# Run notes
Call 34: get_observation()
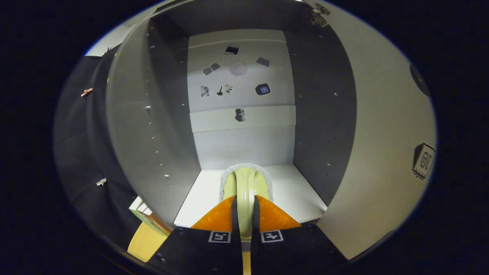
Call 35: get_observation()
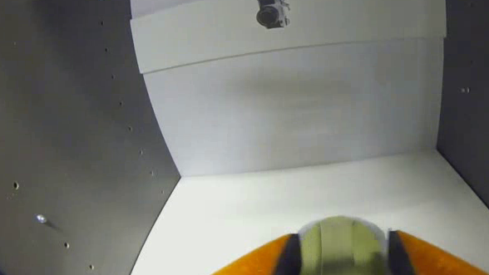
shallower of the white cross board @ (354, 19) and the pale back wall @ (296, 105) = white cross board
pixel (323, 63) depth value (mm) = 257
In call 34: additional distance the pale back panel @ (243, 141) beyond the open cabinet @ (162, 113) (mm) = 189
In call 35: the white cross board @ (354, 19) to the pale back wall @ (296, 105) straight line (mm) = 122
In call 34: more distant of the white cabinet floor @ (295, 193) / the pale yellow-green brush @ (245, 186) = white cabinet floor
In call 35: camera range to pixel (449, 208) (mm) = 192
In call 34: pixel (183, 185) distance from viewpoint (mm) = 301
